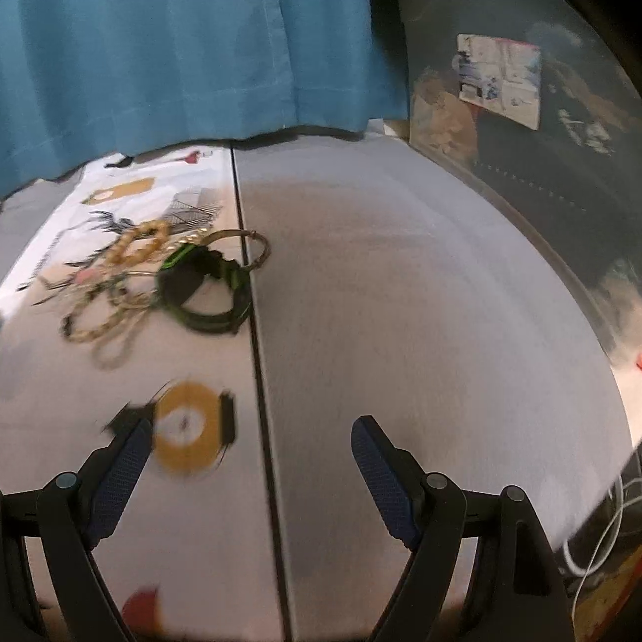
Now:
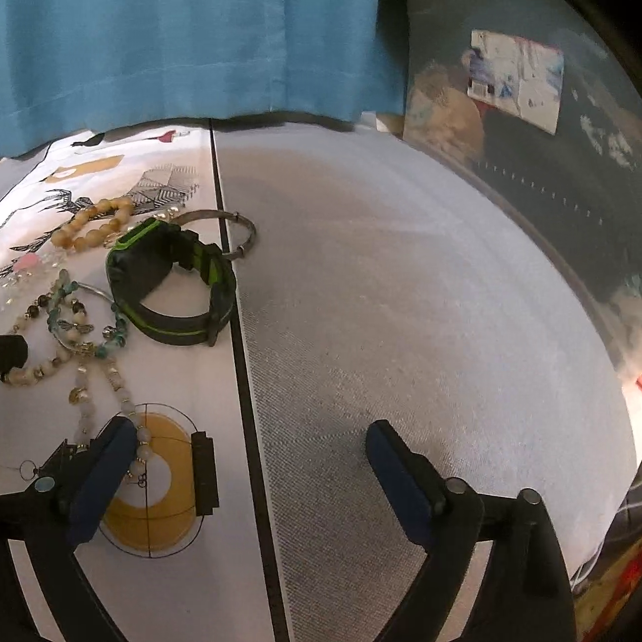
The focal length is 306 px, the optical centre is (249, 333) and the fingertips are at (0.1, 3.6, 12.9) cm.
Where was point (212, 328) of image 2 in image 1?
[235, 321]
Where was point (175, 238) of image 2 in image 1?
[205, 257]
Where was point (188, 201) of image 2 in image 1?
[214, 221]
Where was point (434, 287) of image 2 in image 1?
[427, 285]
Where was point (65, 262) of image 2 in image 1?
[118, 275]
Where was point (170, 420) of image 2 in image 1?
[203, 385]
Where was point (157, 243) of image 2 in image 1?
[192, 261]
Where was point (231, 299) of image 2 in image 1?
[249, 300]
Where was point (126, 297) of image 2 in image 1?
[171, 302]
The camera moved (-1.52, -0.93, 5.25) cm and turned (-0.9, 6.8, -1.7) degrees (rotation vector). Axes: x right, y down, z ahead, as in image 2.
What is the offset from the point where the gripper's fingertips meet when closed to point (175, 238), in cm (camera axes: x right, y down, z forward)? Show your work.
Match in image 1: (205, 257)
Lens distortion: small
With the camera's turn undone = (205, 257) rotated by (0.9, -6.8, 1.7) degrees = (169, 248)
Parallax in y = 248 - 238 = 10 px
Pixels from centre = 248 - 333 = -85 px
Depth = (focal length × move down - pixels from centre × move ahead) / parallax = (306 × (-0.93) - (-85) × 5.25) / 10 = (-284.58 - (-446.25)) / 10 = 161.67 / 10 = 16.2 cm
Right of the camera ≈ -4.1 cm
Down from the camera ≈ -5.3 cm
Offset = (right, down, depth) - fingertips = (-4.1, -5.3, 16.2) - (0.1, 3.6, 12.9) = (-4.2, -8.9, 3.3) cm
Between the fingers? no
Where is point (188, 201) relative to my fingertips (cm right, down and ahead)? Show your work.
Match in image 1: (214, 221)
Lens distortion: too large to triangulate
Estimated depth ≈ 23.9 cm
Right of the camera ≈ -5.2 cm
Down from the camera ≈ -11.3 cm
Offset = (right, down, depth) - fingertips = (-5.2, -11.3, 23.9) - (0.1, 3.6, 12.9) = (-5.3, -14.9, 11.0) cm
Between the fingers? no
